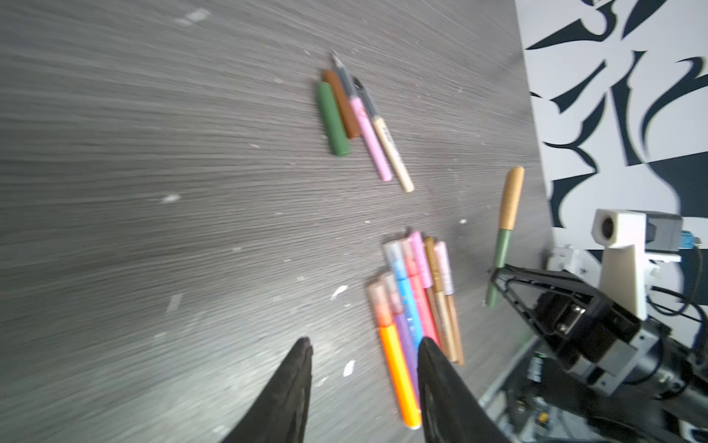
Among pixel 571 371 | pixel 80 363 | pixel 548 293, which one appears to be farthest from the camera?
pixel 548 293

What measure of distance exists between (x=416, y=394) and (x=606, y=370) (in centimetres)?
15.7

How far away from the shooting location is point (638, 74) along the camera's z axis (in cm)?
50.0

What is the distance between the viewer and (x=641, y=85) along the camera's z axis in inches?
19.61

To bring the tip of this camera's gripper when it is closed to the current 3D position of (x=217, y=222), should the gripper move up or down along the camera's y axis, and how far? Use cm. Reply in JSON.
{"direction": "up", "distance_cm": 4.5}

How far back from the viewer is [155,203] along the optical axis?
145 millimetres

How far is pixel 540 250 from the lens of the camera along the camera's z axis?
0.51 metres

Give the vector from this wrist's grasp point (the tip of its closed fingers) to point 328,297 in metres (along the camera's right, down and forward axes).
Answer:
(-0.028, 0.015, 0.111)

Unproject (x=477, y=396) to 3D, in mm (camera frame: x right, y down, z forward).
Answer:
(147, 223, 320)

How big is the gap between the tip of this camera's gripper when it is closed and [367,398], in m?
0.16

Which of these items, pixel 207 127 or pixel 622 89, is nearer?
pixel 207 127

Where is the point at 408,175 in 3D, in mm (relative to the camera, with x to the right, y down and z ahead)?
(52, -39, 286)

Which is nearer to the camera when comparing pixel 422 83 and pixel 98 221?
pixel 98 221

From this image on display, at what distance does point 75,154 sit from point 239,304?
4.51 inches

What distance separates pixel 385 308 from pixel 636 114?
0.67 meters

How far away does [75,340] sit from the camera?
0.12m

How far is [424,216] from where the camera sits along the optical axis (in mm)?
296

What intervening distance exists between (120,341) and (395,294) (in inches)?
7.47

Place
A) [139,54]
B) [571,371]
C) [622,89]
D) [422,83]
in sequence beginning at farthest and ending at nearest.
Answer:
[622,89] → [422,83] → [571,371] → [139,54]

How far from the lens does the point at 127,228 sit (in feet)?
0.45

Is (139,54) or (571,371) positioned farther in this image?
(571,371)

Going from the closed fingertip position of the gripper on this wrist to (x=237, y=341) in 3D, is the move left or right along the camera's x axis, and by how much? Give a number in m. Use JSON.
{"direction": "left", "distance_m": 0.082}

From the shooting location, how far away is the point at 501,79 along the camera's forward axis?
1.605 feet

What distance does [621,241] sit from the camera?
0.702 ft

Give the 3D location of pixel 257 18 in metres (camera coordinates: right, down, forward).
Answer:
(-0.084, -0.142, 0.195)

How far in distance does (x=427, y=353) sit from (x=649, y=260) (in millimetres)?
282

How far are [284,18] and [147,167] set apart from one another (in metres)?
0.16
